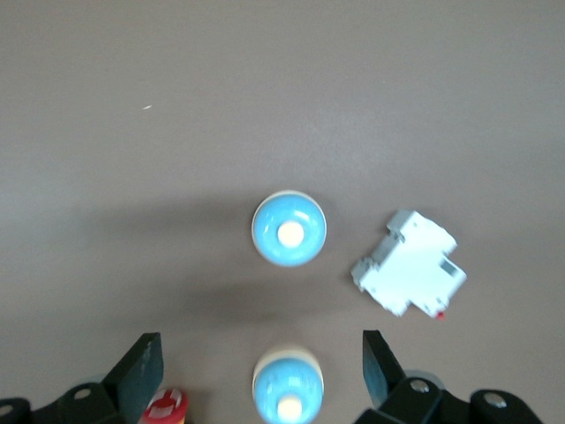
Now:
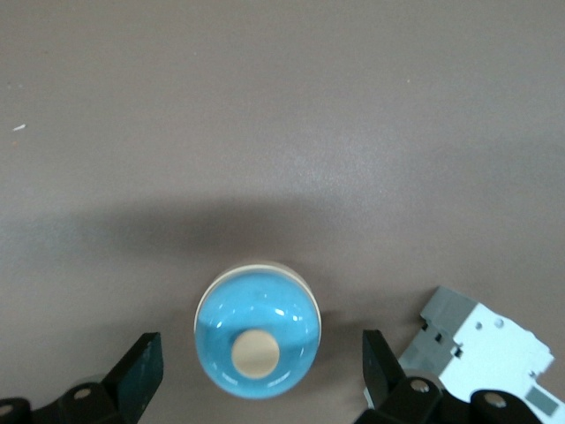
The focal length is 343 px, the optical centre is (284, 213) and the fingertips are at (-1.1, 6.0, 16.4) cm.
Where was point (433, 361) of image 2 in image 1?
[389, 248]
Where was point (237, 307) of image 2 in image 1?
[279, 211]
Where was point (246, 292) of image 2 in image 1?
[284, 204]
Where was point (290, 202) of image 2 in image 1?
[308, 156]
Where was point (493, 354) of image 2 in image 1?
[422, 240]
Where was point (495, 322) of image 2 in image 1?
[424, 223]
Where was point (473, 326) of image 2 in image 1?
[412, 224]
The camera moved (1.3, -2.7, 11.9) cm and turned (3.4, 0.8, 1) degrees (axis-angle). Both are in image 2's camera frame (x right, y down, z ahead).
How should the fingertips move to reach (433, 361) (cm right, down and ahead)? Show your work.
In image 1: (389, 248)
Lens distortion: small
Without the rotation = (389, 248) rotated by (-3.4, -0.8, -1) degrees = (385, 267)
Parallax in y = 267 - 361 = -94 px
Pixels from centre = 267 - 213 = 54 px
Depth = (focal length * move down - pixels from centre * move ahead) / parallax = (343 * (-2.7) - 54 * 11.9) / (-94) = (-926.1 - 642.6) / (-94) = -1568.7 / (-94) = 16.7 cm
Right of the camera = (x - centre x) * depth / focal length = (433 - 284) * 16.7 / 343 = 7.3 cm
Down from the camera = (y - centre y) * depth / focal length = (361 - 213) * 16.7 / 343 = 7.2 cm
From the fingertips = (right, down, depth) - fingertips = (7.3, 7.2, 16.7) - (-1.1, 6.0, 16.4) = (8.4, 1.2, 0.3) cm
Between the fingers? no
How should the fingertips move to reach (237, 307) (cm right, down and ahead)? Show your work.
In image 1: (279, 211)
Lens distortion: small
Without the rotation = (279, 211) rotated by (-3.4, -0.8, -1) degrees = (274, 232)
Parallax in y = 232 - 307 = -75 px
Pixels from centre = 232 - 213 = 19 px
Depth = (focal length * move down - pixels from centre * move ahead) / parallax = (343 * (-2.7) - 19 * 11.9) / (-75) = (-926.1 - 226.1) / (-75) = -1152.2 / (-75) = 15.4 cm
Right of the camera = (x - centre x) * depth / focal length = (237 - 284) * 15.4 / 343 = -2.1 cm
Down from the camera = (y - centre y) * depth / focal length = (307 - 213) * 15.4 / 343 = 4.2 cm
From the fingertips = (right, down, depth) - fingertips = (-2.1, 4.2, 15.4) - (-1.1, 6.0, 16.4) = (-1.0, -1.8, -1.0) cm
Between the fingers? no
